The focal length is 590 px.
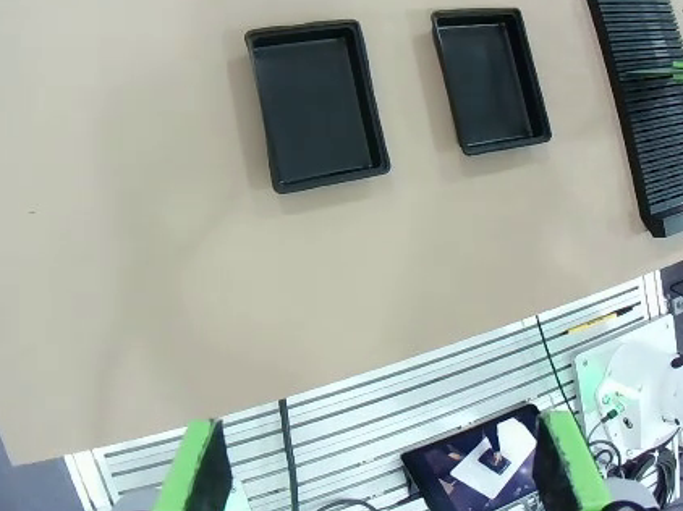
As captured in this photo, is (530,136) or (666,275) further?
(666,275)

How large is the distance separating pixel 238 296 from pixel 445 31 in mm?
425

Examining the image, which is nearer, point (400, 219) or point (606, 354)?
point (400, 219)

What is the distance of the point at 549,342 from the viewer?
919 mm

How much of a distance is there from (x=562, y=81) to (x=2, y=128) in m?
0.732

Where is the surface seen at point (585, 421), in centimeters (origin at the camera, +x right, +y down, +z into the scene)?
(42.2, 29.3, 93.1)

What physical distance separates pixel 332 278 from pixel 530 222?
0.282m

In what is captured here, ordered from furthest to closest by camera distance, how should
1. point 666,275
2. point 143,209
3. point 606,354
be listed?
point 666,275
point 606,354
point 143,209

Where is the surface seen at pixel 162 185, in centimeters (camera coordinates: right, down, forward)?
(-19.9, -7.7, 62.6)

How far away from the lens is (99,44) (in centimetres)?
60.1

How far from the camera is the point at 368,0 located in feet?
2.251

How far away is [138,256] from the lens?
0.620 m

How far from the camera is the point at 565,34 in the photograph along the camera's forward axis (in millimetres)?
767

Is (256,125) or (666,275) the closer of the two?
(256,125)

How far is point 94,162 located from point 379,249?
34.6 cm

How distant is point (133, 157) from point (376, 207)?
0.948 ft

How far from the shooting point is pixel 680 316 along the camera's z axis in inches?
75.99

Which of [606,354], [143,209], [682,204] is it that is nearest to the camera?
[143,209]

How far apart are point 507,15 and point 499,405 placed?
596 mm

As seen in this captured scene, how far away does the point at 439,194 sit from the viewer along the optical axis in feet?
2.347

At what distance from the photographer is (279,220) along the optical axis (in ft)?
2.172

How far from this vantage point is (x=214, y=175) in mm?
642

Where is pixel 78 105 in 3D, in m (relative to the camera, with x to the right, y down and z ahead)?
(-0.297, -0.166, 0.597)
